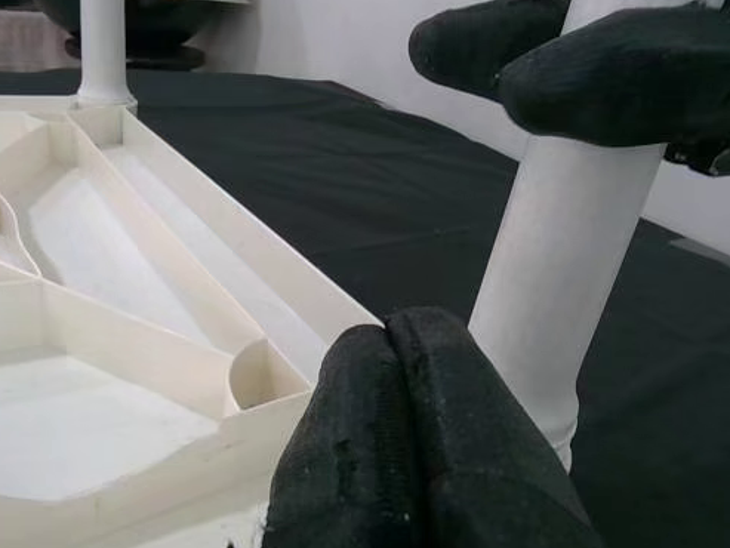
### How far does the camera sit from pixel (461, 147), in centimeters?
77.6 centimeters

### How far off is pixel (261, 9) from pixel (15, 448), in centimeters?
103.2 centimeters

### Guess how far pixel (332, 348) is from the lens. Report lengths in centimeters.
8.8 centimeters

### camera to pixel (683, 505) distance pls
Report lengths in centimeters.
25.5 centimeters

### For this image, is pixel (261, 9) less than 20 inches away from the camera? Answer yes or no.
No

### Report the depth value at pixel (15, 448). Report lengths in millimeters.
197 millimeters

